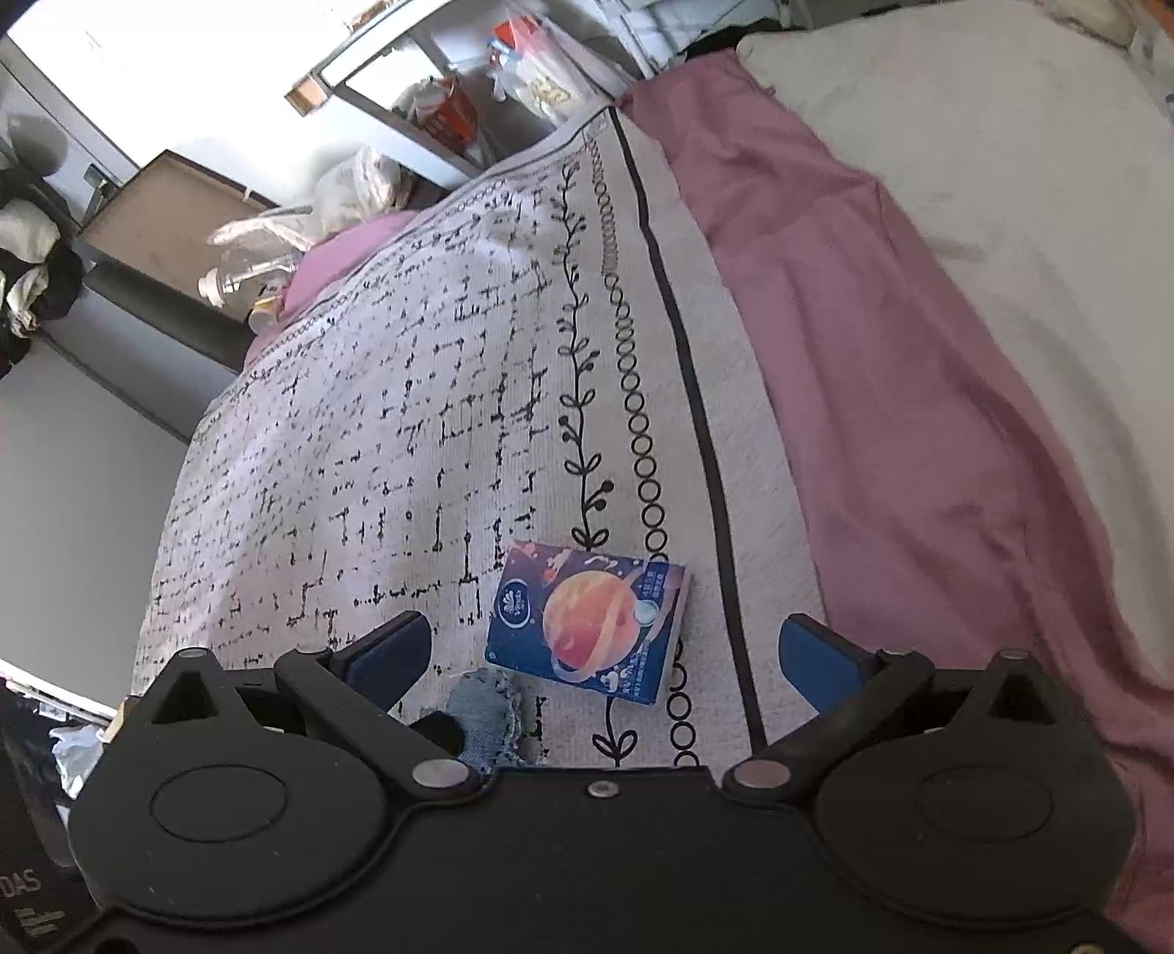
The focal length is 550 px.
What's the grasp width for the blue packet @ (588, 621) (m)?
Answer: I'd say 0.049 m.
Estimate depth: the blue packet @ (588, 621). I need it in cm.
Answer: It's roughly 19.1 cm from the lens.
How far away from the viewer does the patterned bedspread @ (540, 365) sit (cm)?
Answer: The depth is 29.5 cm.
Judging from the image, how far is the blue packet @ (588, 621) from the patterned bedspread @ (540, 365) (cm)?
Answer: Roughly 15.7 cm.
